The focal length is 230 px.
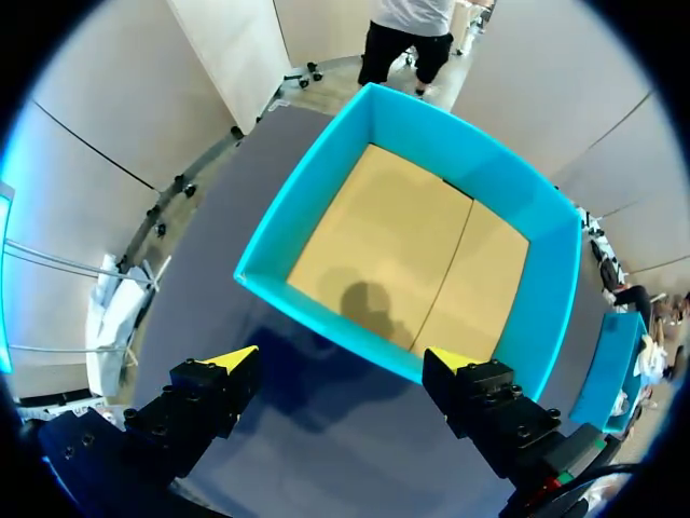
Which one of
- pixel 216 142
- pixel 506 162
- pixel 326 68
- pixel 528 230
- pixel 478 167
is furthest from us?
pixel 326 68

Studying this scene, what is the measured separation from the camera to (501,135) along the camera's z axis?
38.07 inches

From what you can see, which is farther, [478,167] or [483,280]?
[483,280]

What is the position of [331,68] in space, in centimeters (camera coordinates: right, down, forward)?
(-10.1, -170.2, 144.1)

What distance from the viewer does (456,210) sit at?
34.1 cm

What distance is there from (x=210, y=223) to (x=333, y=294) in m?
0.257

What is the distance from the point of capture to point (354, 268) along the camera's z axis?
334 mm

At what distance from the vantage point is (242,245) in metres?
0.350

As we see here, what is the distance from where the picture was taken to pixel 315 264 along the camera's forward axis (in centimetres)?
33.6

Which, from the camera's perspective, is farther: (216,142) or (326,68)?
(326,68)

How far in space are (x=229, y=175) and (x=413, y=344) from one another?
43.9cm

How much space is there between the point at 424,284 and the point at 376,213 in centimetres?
13.1

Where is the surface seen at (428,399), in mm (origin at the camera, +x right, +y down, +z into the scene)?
(136, 215, 298)

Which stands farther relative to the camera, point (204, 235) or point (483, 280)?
point (204, 235)

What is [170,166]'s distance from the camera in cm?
103.3

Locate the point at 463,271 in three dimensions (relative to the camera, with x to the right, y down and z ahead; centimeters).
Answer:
(19.0, 1.1, 32.6)

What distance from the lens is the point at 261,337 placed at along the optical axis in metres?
0.325

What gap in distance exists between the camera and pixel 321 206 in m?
0.324

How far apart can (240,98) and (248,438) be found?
4.794ft

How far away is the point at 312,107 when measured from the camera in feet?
4.450

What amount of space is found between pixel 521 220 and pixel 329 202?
0.334 metres

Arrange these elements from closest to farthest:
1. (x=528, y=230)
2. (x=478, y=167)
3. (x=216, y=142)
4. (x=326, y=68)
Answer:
1. (x=478, y=167)
2. (x=528, y=230)
3. (x=216, y=142)
4. (x=326, y=68)

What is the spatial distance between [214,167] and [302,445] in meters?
1.552
